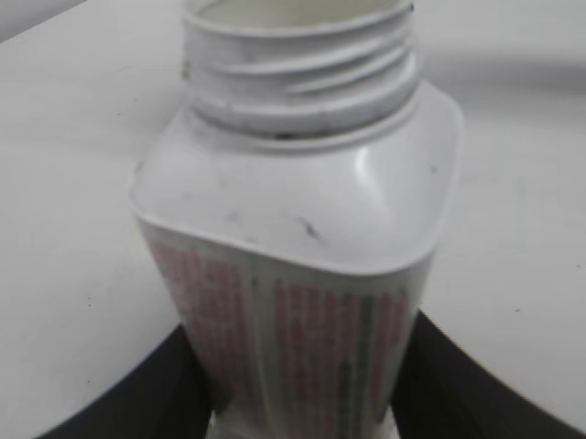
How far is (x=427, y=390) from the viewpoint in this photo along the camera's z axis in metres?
0.088

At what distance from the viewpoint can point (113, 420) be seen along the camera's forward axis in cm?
7.1

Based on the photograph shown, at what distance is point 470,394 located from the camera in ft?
0.251

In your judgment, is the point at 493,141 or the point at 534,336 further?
the point at 493,141

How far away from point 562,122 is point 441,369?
0.792ft

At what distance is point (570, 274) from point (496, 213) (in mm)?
40

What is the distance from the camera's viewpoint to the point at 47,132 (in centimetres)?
26.3

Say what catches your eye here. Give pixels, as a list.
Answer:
- bottle (302, 229)

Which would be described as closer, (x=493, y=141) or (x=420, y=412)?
(x=420, y=412)

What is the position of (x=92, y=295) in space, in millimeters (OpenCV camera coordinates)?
(-82, 36, 183)

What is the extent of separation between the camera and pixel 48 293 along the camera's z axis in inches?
7.26

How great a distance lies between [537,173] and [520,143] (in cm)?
2.7

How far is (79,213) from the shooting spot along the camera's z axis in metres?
0.216

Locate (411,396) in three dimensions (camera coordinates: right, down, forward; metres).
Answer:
(0.025, 0.041, 0.097)

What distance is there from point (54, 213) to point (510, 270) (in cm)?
20.7

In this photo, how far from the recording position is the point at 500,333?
16.4 centimetres

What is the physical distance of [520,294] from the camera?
17.7 centimetres

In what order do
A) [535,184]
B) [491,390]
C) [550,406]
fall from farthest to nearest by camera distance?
[535,184], [550,406], [491,390]
